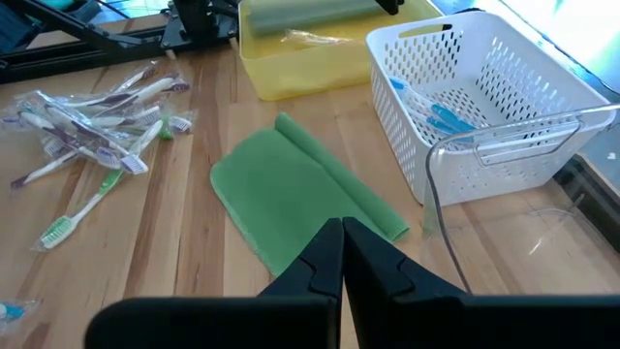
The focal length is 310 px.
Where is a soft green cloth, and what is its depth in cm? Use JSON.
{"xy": [285, 185], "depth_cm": 31.2}
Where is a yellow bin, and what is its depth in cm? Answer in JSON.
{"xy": [292, 71], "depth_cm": 38.4}
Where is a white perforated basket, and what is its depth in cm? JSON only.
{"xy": [466, 59], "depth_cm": 37.4}
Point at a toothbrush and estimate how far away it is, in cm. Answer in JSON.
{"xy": [63, 227], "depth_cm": 30.2}
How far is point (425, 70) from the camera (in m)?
0.38
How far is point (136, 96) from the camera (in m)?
0.41
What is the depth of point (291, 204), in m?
0.30
